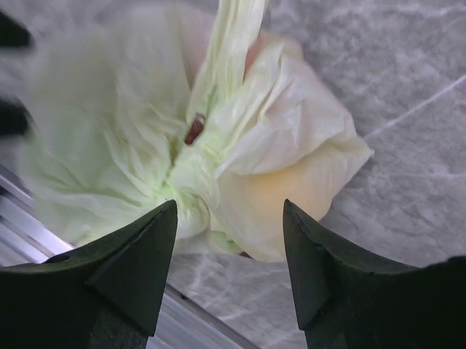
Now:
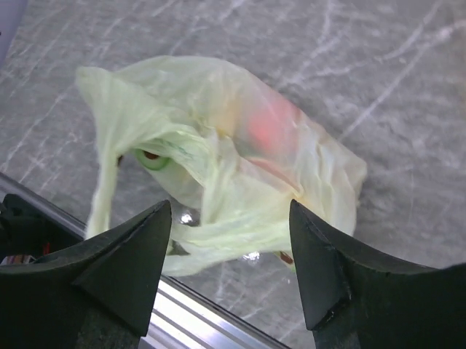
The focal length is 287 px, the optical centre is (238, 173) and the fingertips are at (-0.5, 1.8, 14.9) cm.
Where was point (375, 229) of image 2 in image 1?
[412, 243]
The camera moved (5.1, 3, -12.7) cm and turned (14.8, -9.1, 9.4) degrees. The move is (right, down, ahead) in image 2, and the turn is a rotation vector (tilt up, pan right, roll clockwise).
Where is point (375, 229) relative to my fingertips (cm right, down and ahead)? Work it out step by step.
Same point in image 1: (412, 243)
Lens distortion: small
With the camera's turn undone = (412, 243) rotated by (-14.8, 9.1, -9.4) degrees = (523, 302)
Disparity in x = 523 − 375 = 148 px
Pixels from centre = 523 − 238 = 285 px
Depth = (focal length × move right − pixels from centre × move ahead) ÷ disparity = (287 × 5.1 − 285 × (-12.7)) ÷ 148 = (1463.7 − (-3619.5)) ÷ 148 = 5083.2 ÷ 148 = 34.3 cm
Right of the camera = (x − centre x) × depth ÷ focal length = (375 − 238) × 34.3 ÷ 287 = 16.4 cm
Down from the camera = (y − centre y) × depth ÷ focal length = (229 − 173) × 34.3 ÷ 287 = 6.7 cm
Offset = (right, down, depth) − fingertips = (16.4, 6.7, 34.3) − (-0.5, 1.8, 14.9) = (16.9, 4.9, 19.4) cm
Between the fingers? no
